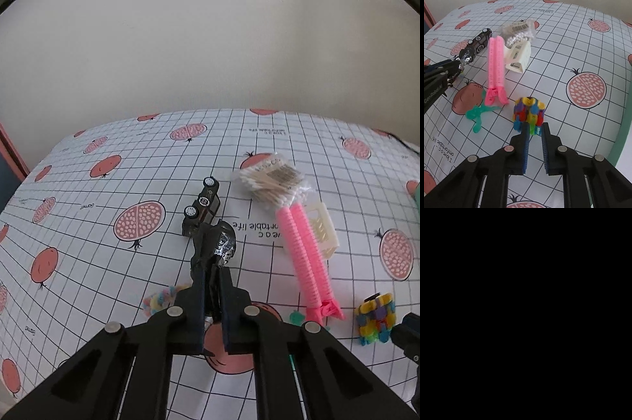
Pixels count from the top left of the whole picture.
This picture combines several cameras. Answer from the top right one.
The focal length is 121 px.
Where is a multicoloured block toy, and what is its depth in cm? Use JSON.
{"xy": [529, 112], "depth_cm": 13.0}
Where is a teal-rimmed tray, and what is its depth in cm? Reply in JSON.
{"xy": [627, 112], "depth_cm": 13.4}
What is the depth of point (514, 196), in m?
0.115
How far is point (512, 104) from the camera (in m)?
0.177
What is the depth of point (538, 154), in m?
0.141
